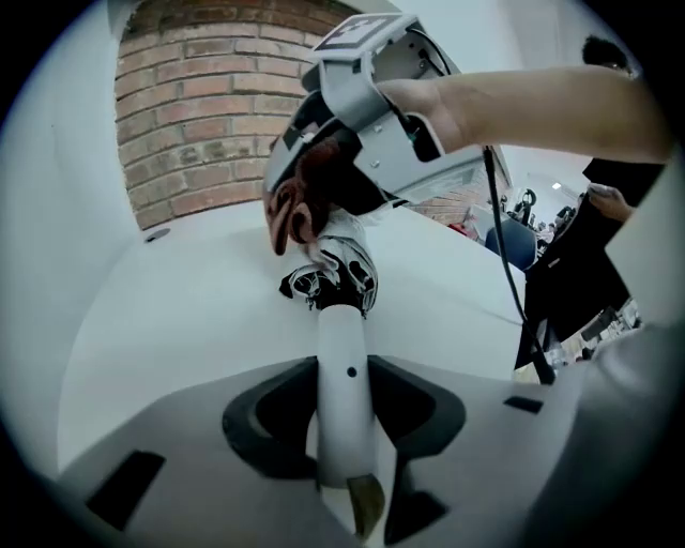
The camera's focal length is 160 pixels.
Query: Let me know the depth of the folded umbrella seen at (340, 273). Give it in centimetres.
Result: 12.7 cm
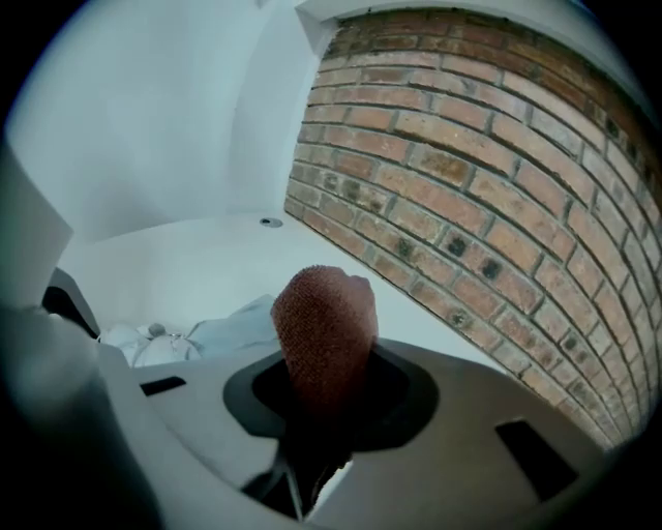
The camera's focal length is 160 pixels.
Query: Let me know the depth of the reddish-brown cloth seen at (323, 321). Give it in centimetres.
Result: 6.2 cm
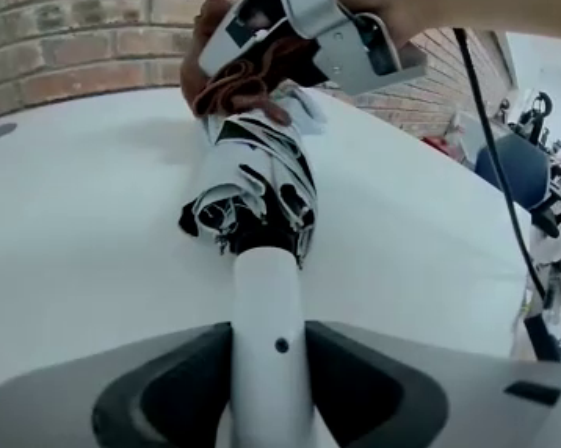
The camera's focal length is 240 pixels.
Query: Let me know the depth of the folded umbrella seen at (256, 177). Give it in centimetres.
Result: 13.1 cm
